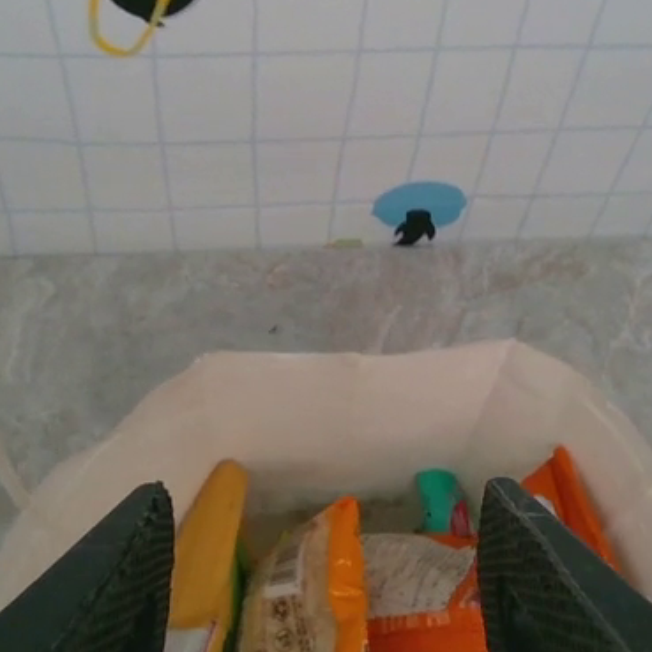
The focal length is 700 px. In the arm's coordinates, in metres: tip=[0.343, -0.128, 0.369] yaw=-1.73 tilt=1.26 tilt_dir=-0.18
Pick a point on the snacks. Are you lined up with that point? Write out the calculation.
Snacks: pixel (345, 592)
Going straight down, the gripper lands: below the picture
Gap right in the picture ≈ 0.020 m
Gap up in the picture ≈ 0.049 m
Picture right, in the arm's axes = (cos(yaw), sin(yaw)) = (cos(-1.73), sin(-1.73)) = (-0.159, -0.987)
Picture up, in the arm's axes = (-sin(yaw), cos(yaw)) = (0.987, -0.159)
Move = gap right × picture right + gap up × picture up = 0.020 × (-0.159, -0.987) + 0.049 × (0.987, -0.159) = (0.045, -0.028) m
New position = tip + move = (0.343, -0.128) + (0.045, -0.028) = (0.388, -0.156) m
Distance to move = √(0.045² + (-0.028)²) = 0.053 m
Lined up (within 0.02 m)? 0.053 ≥ 0.02, so no
